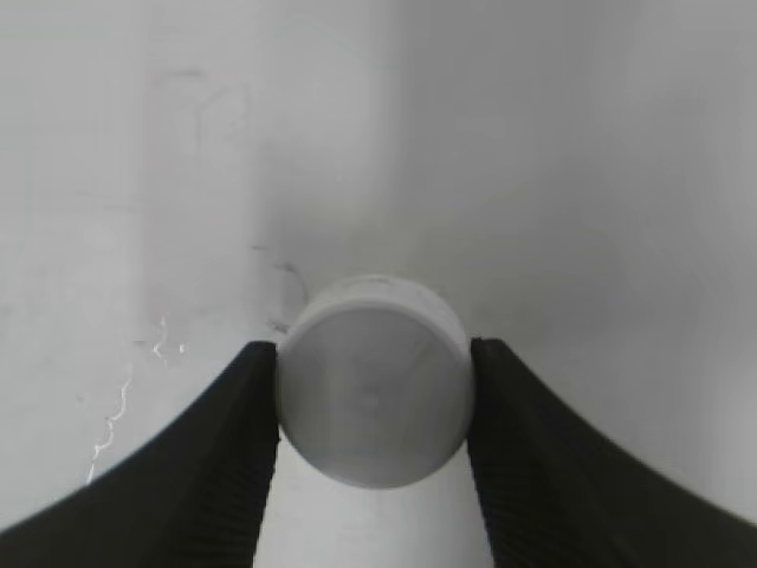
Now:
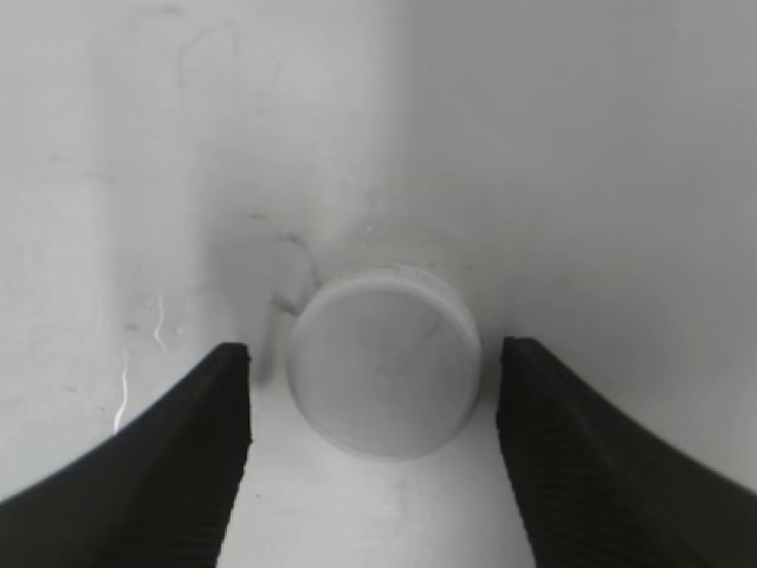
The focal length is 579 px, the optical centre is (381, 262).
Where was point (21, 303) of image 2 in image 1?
[38, 319]
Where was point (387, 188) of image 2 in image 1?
[370, 227]
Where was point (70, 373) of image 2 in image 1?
[78, 384]
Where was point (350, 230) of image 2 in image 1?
[337, 261]
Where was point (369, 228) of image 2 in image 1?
[353, 261]
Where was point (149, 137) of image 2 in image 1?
[164, 177]
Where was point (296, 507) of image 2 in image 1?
[279, 511]
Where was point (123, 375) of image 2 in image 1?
[127, 387]
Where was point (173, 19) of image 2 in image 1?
[191, 78]
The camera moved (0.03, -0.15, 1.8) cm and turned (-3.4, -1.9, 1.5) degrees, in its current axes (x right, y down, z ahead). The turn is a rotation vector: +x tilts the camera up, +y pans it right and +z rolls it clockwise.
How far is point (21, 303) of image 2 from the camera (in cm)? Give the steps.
Match in image 1: (38, 319)
Lens distortion: small
With the camera's turn undone = (38, 319) rotated by (3.4, 1.9, -1.5) degrees = (66, 292)
Disparity in x = 66 - 21 = 45 px
Pixels from centre = 66 - 381 = -315 px
Depth = (focal length * move right - pixels from centre * move ahead) / disparity = (579 * 0.03 - (-315) * 1.8) / 45 = (17.37 - (-567)) / 45 = 584.37 / 45 = 13.0 cm
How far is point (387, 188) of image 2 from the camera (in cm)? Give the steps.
Match in image 1: (370, 227)
Lens distortion: small
With the camera's turn undone = (370, 227) rotated by (3.4, 1.9, -1.5) degrees = (388, 192)
Disparity in y = 192 - 188 = 4 px, too small to triangulate
Depth ~ 11.6 cm
